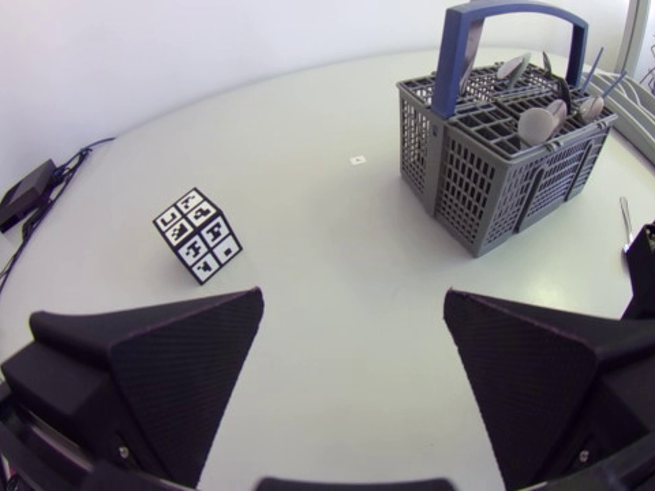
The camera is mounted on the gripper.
Operator: Which has the lower depth value, the spot at pixel 227,469 or the spot at pixel 96,284?
Robot: the spot at pixel 227,469
Operator: Which has the lower depth value, the spot at pixel 486,472 or the spot at pixel 284,258?
Robot: the spot at pixel 486,472
Operator: Which has the lower depth value, the spot at pixel 505,105 or the spot at pixel 313,142?
Robot: the spot at pixel 505,105
Operator: Measure the spot at pixel 366,450 to the spot at pixel 227,469, straight line.
Robot: approximately 11.1 centimetres
